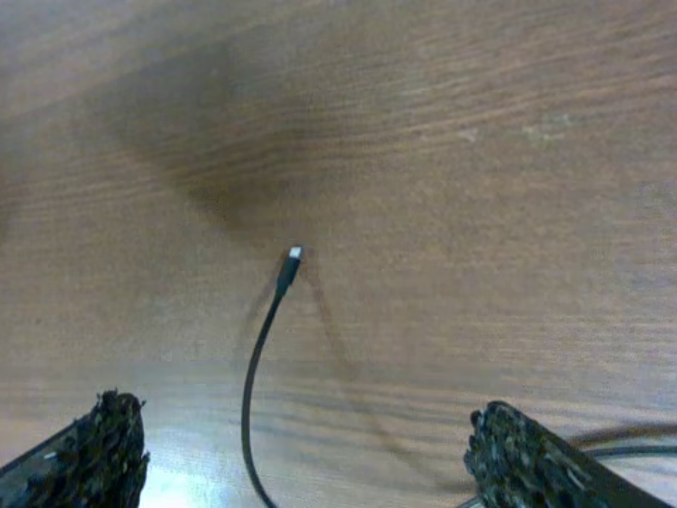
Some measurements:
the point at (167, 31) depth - 34.2 cm
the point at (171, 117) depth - 33.5 cm
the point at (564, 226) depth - 23.0 cm
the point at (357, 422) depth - 26.6 cm
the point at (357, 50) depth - 27.8 cm
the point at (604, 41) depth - 22.7 cm
